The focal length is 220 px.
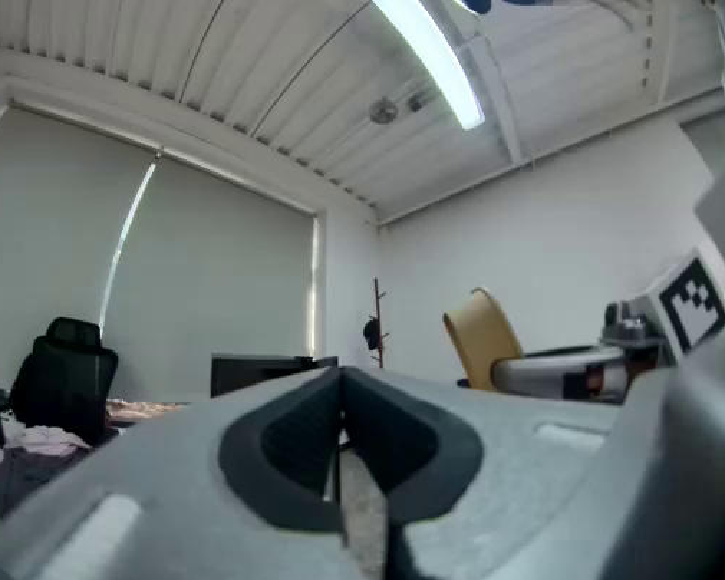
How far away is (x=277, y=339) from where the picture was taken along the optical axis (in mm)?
1941

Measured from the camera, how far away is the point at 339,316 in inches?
90.44

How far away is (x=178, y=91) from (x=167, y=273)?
1558 mm

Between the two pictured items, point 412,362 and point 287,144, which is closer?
point 287,144

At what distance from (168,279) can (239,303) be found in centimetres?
61.5

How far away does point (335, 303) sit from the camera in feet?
7.505

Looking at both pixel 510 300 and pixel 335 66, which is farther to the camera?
pixel 510 300

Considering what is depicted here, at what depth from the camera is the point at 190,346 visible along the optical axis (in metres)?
1.332

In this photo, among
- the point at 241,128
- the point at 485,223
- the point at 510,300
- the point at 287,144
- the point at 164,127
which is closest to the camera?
the point at 164,127

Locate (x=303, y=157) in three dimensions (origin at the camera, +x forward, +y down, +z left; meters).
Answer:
(2.002, -1.433, 0.613)

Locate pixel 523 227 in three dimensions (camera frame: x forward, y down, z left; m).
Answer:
(2.080, -0.633, -1.793)

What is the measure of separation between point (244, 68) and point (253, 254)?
1.619m

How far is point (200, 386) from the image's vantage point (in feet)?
4.410

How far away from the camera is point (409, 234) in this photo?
2.941 meters

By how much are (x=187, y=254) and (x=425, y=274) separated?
2.580m

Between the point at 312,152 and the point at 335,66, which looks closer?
the point at 335,66

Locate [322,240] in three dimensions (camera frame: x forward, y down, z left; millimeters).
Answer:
(2399, -569, 457)

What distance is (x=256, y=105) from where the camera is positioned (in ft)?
4.318

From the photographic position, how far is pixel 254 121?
1.457m

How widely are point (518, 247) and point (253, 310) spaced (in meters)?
2.765

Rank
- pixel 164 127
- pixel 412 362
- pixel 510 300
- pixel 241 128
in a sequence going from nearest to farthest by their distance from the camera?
pixel 164 127 → pixel 241 128 → pixel 510 300 → pixel 412 362

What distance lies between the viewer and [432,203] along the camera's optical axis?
2.781 metres

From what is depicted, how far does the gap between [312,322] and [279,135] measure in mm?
1945
